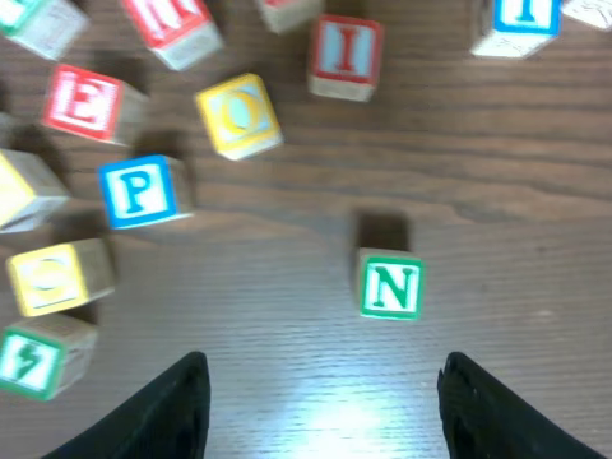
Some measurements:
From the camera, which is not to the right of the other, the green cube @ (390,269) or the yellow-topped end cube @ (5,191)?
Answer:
The yellow-topped end cube.
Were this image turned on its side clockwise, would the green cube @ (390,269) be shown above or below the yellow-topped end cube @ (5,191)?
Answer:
Below.
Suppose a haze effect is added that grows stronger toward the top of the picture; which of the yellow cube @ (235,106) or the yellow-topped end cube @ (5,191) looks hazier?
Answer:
The yellow cube.
